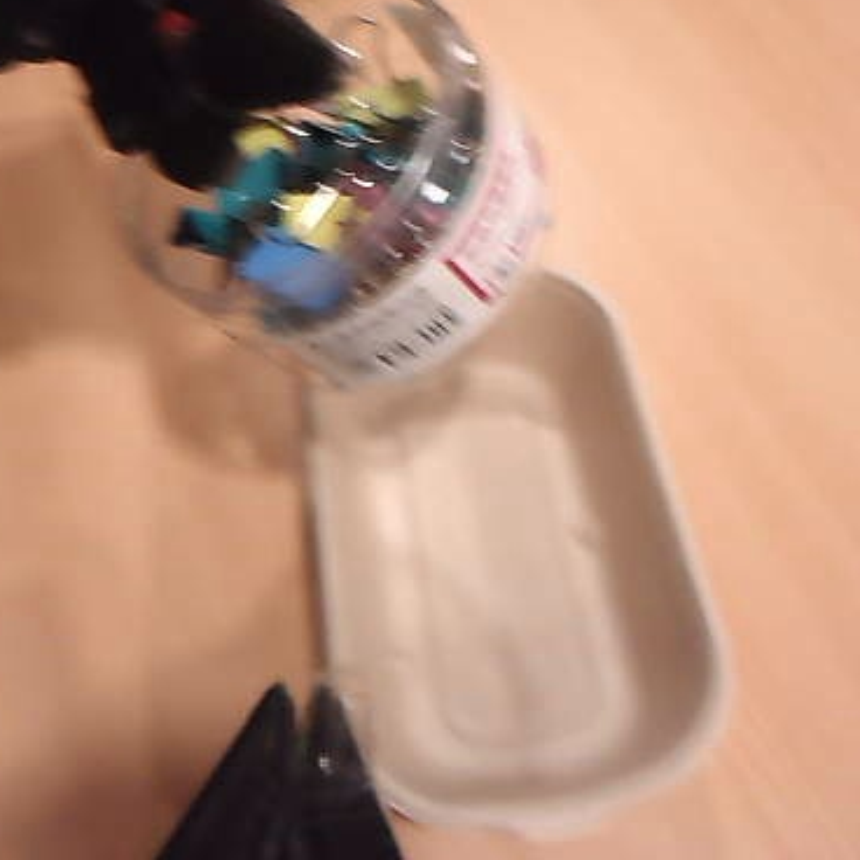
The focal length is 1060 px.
Give me the fingertip distance to the jar near (363, 218). Reply in plain English. It measures 17.9 centimeters.
Tell me how far into the scene the tray near (515, 580) sits, measured from the camera. Reply in plain English. I'd say 37.1 centimeters.
For the tray near (515, 580), what's the left/right correction for the gripper? Reply in plain English. Probably 4.9 centimeters to the right.
